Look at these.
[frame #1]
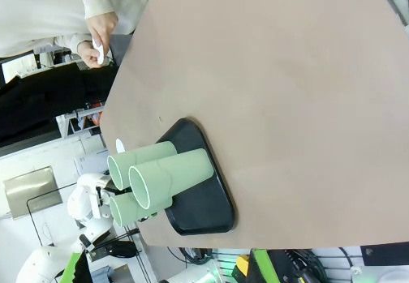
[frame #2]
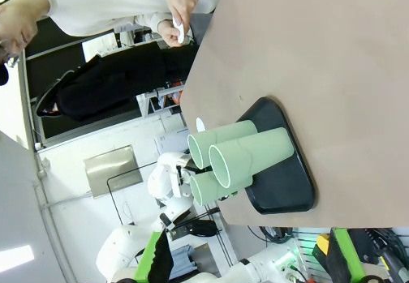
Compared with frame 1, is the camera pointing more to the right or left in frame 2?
left
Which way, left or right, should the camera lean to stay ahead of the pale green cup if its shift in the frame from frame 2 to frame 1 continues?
left
